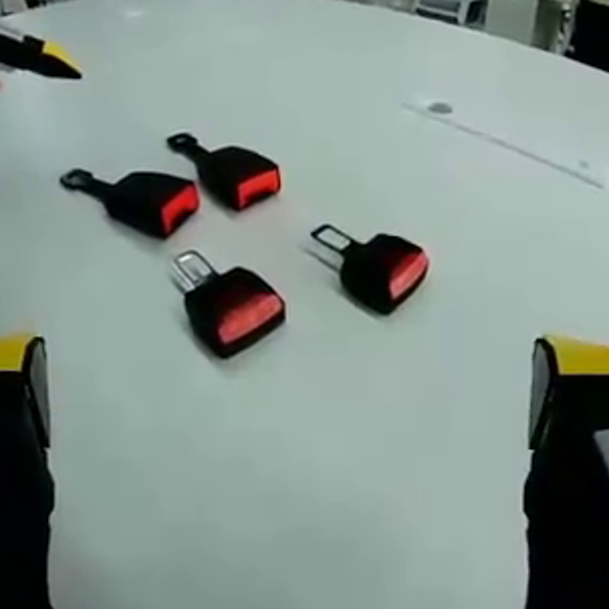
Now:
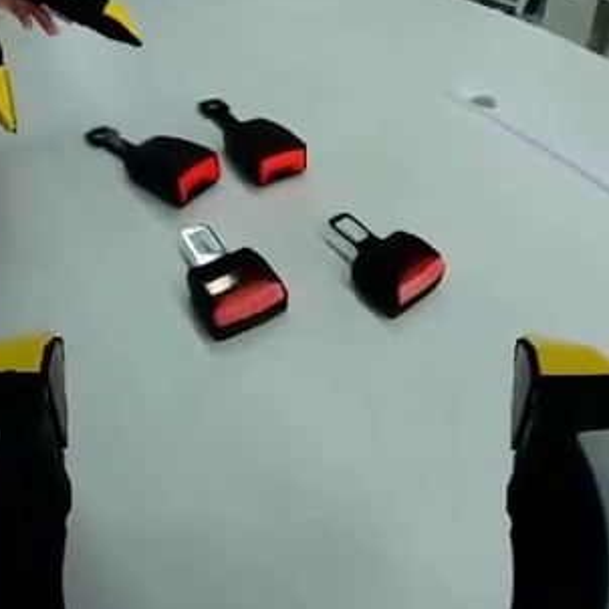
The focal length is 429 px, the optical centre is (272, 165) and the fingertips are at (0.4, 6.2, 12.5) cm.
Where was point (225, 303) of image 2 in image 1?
[226, 321]
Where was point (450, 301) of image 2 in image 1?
[438, 293]
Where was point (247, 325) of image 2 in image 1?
[249, 340]
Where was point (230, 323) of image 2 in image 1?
[234, 340]
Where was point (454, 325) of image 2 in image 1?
[447, 316]
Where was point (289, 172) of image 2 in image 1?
[265, 193]
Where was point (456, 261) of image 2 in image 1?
[436, 255]
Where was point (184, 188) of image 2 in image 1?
[168, 218]
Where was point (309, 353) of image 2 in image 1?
[309, 360]
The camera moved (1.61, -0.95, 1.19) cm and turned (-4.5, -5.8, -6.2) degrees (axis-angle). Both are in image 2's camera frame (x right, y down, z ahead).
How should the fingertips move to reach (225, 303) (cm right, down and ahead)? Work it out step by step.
Match in image 1: (226, 321)
Lens distortion: small
Corrected for the turn = (226, 321) rotated by (4.5, 5.8, 6.2) degrees = (256, 280)
Disparity in x = 256 - 225 = 31 px
Pixels from centre = 256 - 272 = -16 px
Depth = (focal length * move right - pixels from centre * move ahead) / disparity = (429 * 1.61 - (-16) * 1.19) / 31 = (690.69 - (-19.04)) / 31 = 709.73 / 31 = 22.9 cm
Right of the camera: about -2.6 cm
Down from the camera: about 7.7 cm
Offset = (right, down, depth) - fingertips = (-2.6, 7.7, 22.9) - (0.4, 6.2, 12.5) = (-3.0, 1.5, 10.4) cm
Would the fingertips close on that exact spot? no
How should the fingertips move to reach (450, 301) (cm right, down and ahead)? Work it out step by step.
Match in image 1: (438, 293)
Lens distortion: too large to triangulate
Estimated depth: about 26.6 cm
Right of the camera: about 12.2 cm
Down from the camera: about 9.4 cm
Offset = (right, down, depth) - fingertips = (12.2, 9.4, 26.6) - (0.4, 6.2, 12.5) = (11.8, 3.2, 14.1) cm
Would the fingertips close on that exact spot? no
